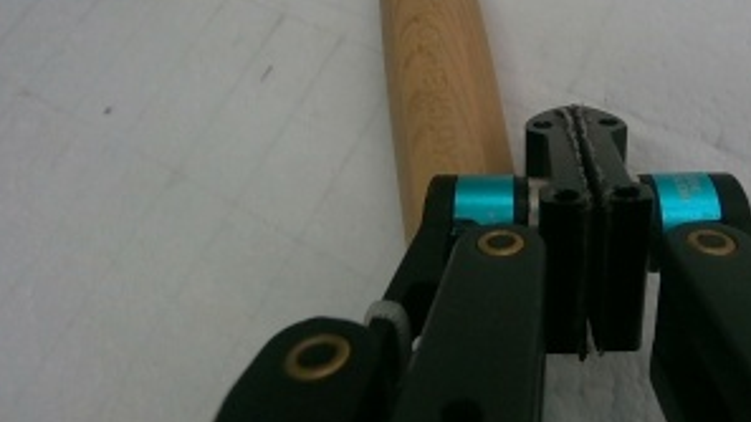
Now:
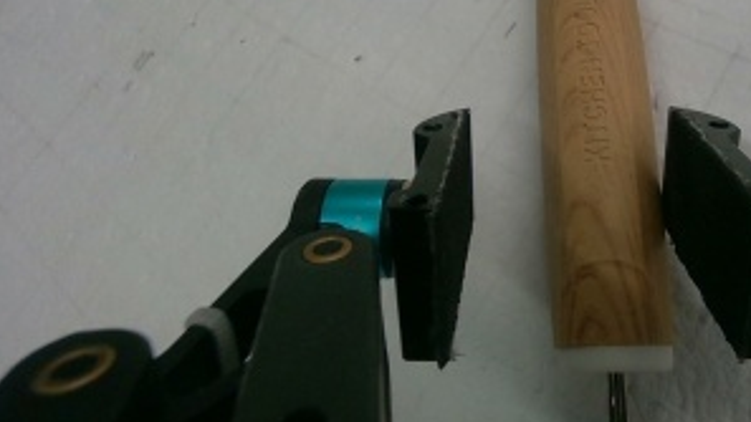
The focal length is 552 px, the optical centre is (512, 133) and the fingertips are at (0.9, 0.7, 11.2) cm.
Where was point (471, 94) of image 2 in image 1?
[226, 142]
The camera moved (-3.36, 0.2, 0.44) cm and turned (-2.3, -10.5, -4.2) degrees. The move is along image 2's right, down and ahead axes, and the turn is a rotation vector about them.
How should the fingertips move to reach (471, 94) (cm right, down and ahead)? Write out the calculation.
Match in image 1: (226, 142)
Lens distortion: small
Without the rotation = (226, 142) rotated by (2.3, 10.5, 4.2) degrees = (345, 104)
Disparity in x = 345 - 471 = -126 px
Pixels from centre = 345 - 512 = -167 px
Depth = (focal length * move right - pixels from centre * move ahead) / disparity = (552 * (-3.36) - (-167) * 0.44) / (-126) = (-1854.72 - (-73.48)) / (-126) = -1781.24 / (-126) = 14.1 cm
Right of the camera = (x - centre x) * depth / focal length = (471 - 512) * 14.1 / 552 = -1.0 cm
Down from the camera = (y - centre y) * depth / focal length = (94 - 133) * 14.1 / 552 = -1.0 cm
Offset = (right, down, depth) - fingertips = (-1.0, -1.0, 14.1) - (0.9, 0.7, 11.2) = (-1.9, -1.7, 2.9) cm
Between the fingers? no
